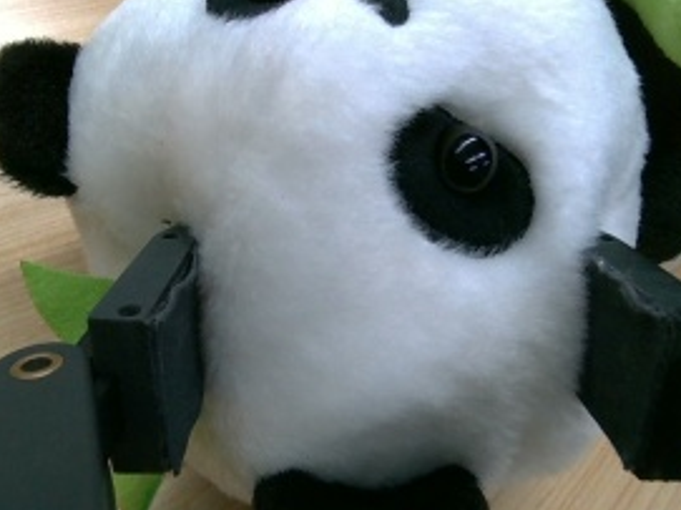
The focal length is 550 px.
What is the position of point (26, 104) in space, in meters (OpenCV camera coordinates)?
(-0.069, -0.033, 0.117)

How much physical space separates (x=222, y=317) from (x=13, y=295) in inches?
3.73

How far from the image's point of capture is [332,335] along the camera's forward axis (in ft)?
0.285

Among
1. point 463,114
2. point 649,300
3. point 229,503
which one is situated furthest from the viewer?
point 229,503

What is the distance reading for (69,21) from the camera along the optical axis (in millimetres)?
220

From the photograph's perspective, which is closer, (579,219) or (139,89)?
(579,219)

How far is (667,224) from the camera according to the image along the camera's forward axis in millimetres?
116

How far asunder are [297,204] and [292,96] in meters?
0.018

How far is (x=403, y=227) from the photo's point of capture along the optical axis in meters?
0.088

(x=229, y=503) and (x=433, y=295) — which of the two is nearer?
(x=433, y=295)

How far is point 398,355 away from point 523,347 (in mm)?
19

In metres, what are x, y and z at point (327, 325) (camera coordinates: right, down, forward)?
(-0.002, 0.011, 0.087)

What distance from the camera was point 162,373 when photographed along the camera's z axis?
6.9cm

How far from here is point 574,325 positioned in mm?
83

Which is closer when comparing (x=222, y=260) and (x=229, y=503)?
(x=222, y=260)

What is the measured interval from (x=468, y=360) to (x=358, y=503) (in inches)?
1.10

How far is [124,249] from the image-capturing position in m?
0.110

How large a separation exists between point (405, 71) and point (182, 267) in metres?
0.047

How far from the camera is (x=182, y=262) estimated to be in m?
0.082

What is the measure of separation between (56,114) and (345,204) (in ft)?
0.244

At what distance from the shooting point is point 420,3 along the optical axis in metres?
0.091

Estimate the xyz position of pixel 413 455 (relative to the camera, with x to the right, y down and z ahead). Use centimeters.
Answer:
(1.0, 2.9, 7.8)

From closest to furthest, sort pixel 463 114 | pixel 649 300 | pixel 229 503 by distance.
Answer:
1. pixel 649 300
2. pixel 463 114
3. pixel 229 503
